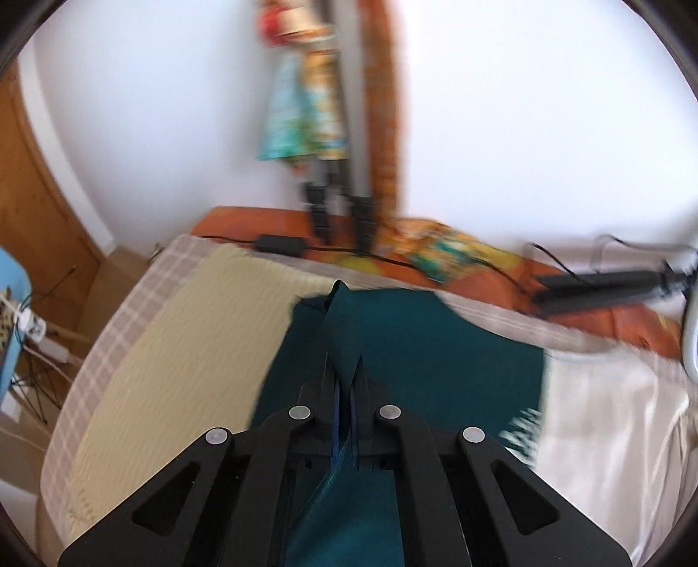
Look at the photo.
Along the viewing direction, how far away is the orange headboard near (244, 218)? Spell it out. Thirty-eight centimetres
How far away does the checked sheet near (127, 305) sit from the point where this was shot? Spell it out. Thirty-one centimetres
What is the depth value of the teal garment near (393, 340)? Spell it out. Twenty centimetres
